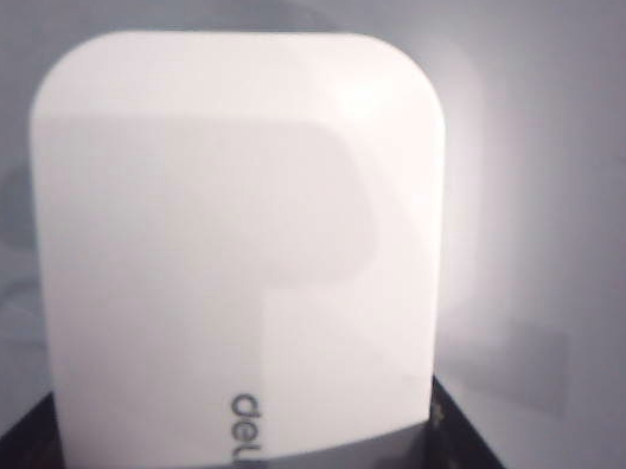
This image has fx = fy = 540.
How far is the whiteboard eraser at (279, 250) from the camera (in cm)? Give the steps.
Physical size ≈ 6.4 cm
Endpoints: (39, 250), (440, 250)
Size in pixels = 440 - 39 = 401 px
Distance from the camera = focal length × physical size / size in pixels = 540 × 6.4 / 401 = 8.6 cm
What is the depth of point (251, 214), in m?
0.086
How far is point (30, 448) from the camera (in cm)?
7.8
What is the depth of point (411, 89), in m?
0.085
